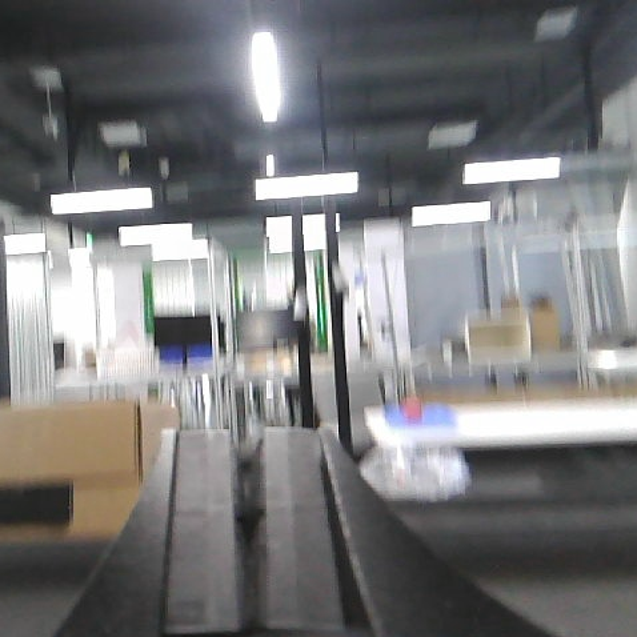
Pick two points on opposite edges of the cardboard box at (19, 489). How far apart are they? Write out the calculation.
Actual size ≈ 20.3 cm
Endpoints: (17, 410), (21, 540)
Apparent size = √((21 - 17)² + (540 - 410)²) = 130 px
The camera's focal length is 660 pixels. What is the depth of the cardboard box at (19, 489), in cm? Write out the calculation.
Distance = focal length × actual size / apparent size = 660 × 20.3 / 130 = 103.1 cm
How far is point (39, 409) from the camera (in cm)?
102.6
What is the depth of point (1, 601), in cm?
98.2
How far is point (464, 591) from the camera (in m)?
0.071
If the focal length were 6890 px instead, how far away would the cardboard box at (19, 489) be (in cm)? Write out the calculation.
Distance = focal length × actual size / apparent size = 6890 × 20.3 / 130 = 1075.9 cm
